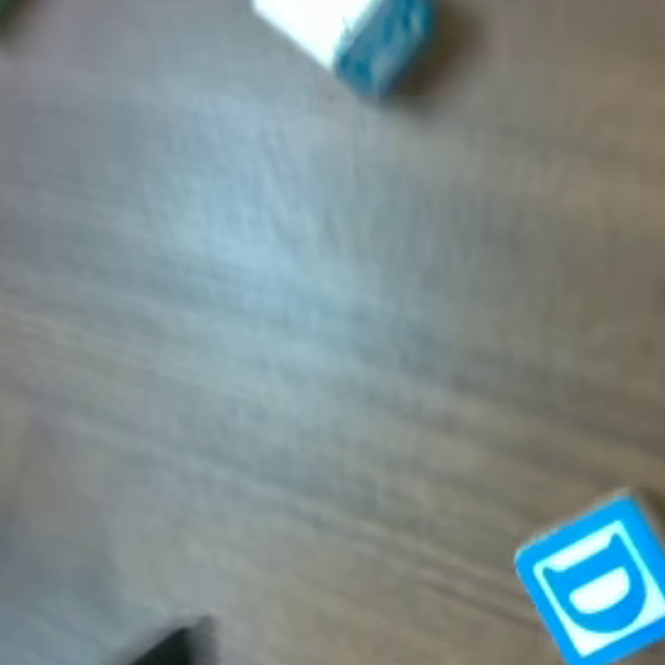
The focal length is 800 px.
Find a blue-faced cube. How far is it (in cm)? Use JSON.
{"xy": [600, 573], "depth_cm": 17.9}
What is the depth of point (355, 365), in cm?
22.4
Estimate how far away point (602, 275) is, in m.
0.207
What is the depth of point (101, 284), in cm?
24.8
